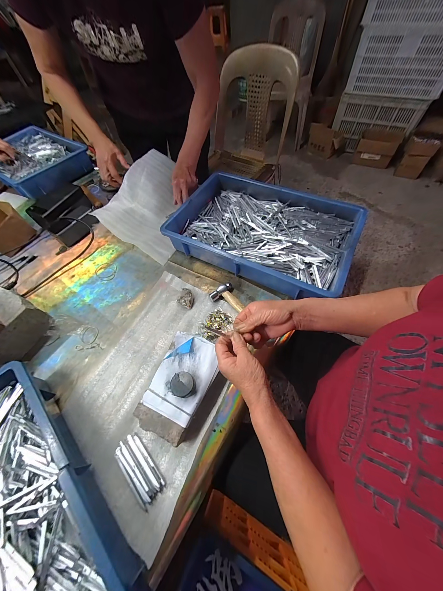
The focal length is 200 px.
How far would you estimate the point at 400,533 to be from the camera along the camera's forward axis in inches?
5.85

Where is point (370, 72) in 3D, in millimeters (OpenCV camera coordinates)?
(850, -1267, 1161)

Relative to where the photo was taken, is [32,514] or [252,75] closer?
[32,514]

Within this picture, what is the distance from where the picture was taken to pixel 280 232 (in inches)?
20.03

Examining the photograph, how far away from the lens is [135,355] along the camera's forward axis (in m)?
0.412

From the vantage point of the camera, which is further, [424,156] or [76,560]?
[424,156]

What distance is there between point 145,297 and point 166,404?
25.3cm

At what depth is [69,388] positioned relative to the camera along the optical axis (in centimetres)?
39.5

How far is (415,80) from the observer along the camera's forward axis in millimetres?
1097

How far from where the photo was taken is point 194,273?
522mm

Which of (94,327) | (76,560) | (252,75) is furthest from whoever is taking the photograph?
(252,75)

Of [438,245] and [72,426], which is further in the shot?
[438,245]

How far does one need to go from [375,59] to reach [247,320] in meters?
1.719

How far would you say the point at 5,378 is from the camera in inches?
13.67

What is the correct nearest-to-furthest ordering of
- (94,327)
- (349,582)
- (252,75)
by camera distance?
(349,582), (94,327), (252,75)

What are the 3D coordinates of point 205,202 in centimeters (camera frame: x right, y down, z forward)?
(-4.8, -27.6, 60.8)

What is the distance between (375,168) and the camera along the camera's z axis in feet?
4.513

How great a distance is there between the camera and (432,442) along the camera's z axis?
0.534 ft

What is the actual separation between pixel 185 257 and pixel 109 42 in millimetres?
530

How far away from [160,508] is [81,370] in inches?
10.83

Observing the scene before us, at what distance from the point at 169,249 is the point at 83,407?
394 mm

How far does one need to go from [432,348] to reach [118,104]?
3.265 ft

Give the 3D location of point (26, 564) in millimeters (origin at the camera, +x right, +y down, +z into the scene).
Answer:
(-233, 322, 244)
